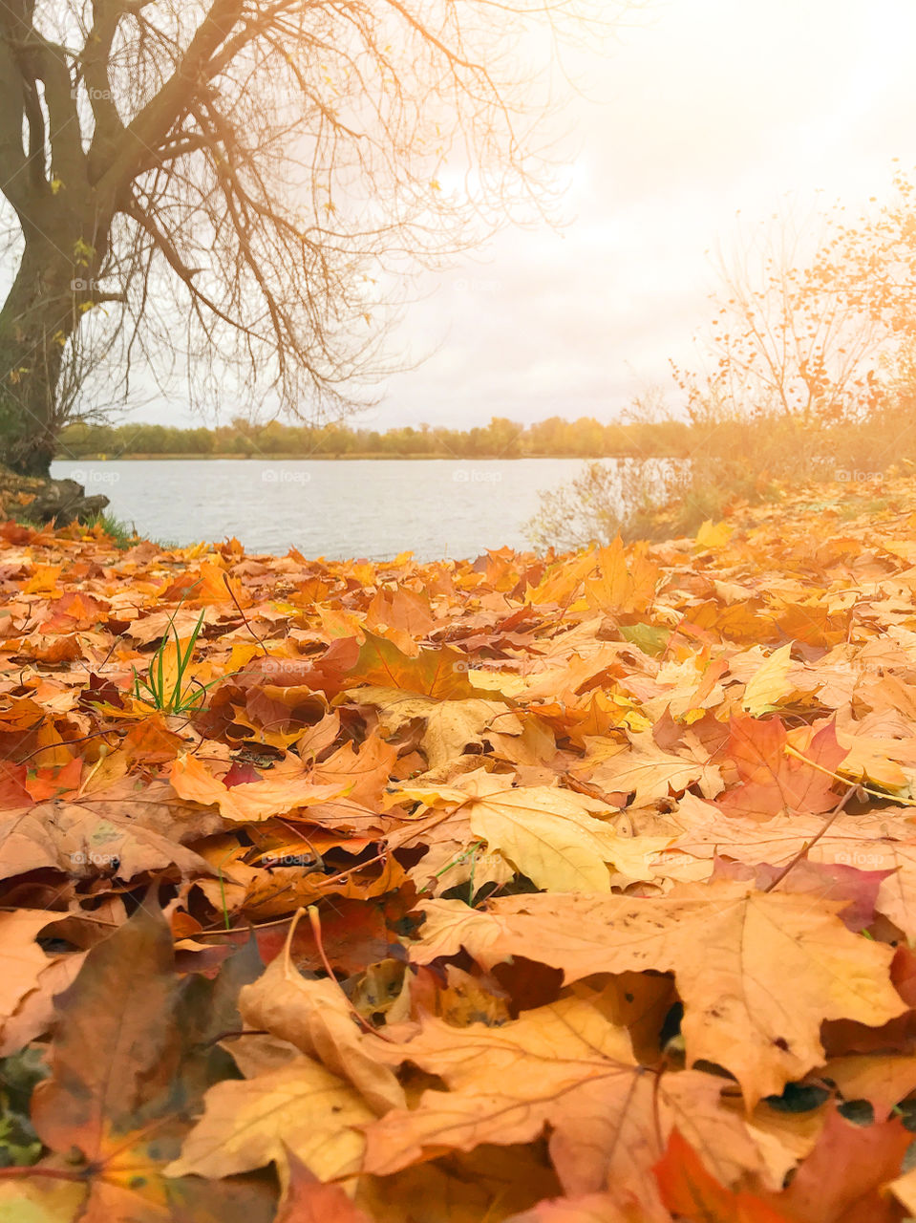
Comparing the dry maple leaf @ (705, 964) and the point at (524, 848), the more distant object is the point at (524, 848).
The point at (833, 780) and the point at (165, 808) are thirty-one centimetres apart.
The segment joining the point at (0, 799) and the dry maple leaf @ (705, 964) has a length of thirty-two centimetres.
